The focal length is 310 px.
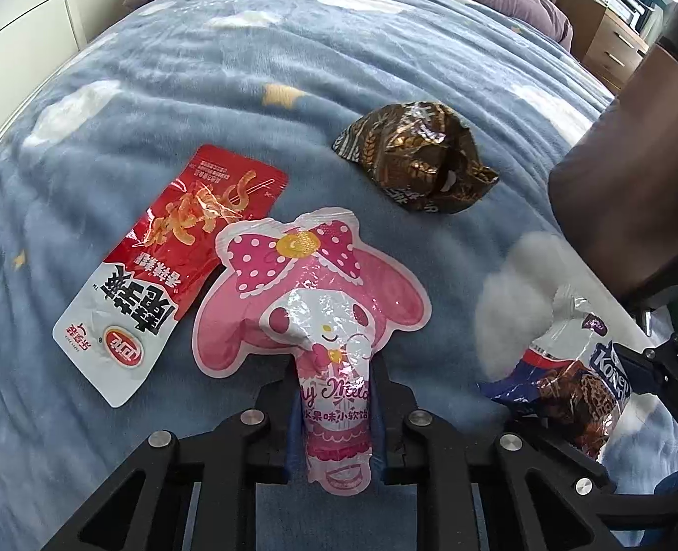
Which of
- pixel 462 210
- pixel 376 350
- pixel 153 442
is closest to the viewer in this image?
pixel 153 442

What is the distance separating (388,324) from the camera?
12.2 cm

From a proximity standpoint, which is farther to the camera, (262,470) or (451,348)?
(451,348)

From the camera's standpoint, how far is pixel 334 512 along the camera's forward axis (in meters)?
0.091

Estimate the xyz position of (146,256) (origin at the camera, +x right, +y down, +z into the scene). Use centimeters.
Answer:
(-9.3, -1.0, 12.6)

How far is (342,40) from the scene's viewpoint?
0.808ft

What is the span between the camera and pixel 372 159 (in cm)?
14.0

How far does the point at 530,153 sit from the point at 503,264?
12.9cm

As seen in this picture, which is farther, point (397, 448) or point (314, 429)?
point (314, 429)

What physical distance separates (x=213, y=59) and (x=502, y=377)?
33.3 centimetres

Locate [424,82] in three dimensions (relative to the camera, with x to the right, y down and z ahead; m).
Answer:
(0.074, -0.166, 0.217)

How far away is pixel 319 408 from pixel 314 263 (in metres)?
0.055

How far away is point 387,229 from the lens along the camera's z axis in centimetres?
14.4

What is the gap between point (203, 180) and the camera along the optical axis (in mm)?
149

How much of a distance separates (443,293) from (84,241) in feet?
0.635

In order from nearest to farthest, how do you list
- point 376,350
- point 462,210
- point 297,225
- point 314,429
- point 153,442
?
point 153,442
point 314,429
point 376,350
point 297,225
point 462,210

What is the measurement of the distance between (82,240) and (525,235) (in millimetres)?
254

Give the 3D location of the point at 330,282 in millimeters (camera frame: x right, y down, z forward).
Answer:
(-3, 3, 117)

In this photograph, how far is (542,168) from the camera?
7.66 inches

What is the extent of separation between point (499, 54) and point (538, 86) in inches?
3.44

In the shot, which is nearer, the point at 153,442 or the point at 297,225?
the point at 153,442

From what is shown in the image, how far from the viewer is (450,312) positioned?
0.129 metres

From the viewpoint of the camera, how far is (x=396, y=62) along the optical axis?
0.752 feet
